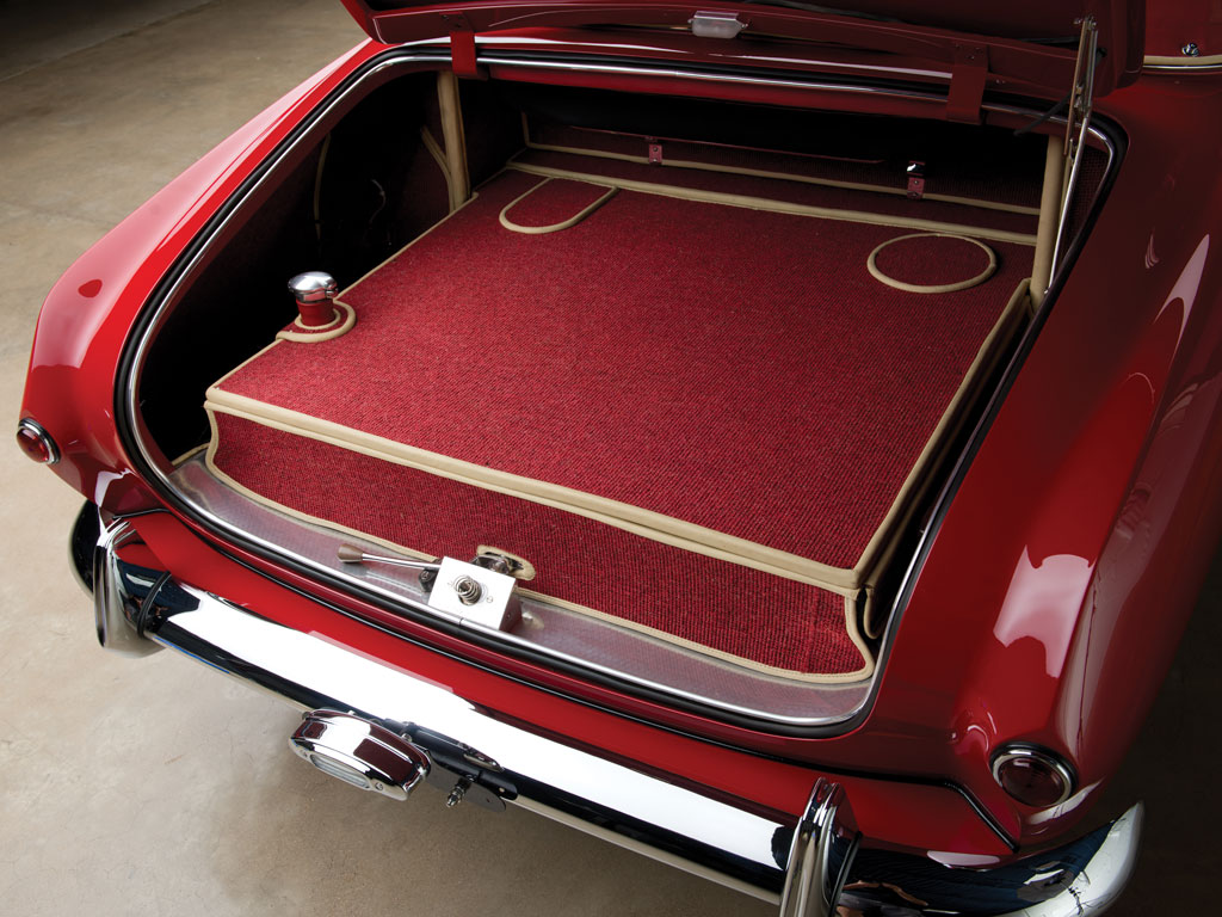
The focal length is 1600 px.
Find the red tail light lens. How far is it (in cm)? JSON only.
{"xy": [1032, 775], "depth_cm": 139.2}
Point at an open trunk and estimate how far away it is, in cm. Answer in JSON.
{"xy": [616, 365], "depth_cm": 184.4}
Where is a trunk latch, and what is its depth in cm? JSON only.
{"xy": [464, 583], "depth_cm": 165.3}
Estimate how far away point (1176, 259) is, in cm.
161.5
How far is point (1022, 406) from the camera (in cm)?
150.3
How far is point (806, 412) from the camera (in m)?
1.729
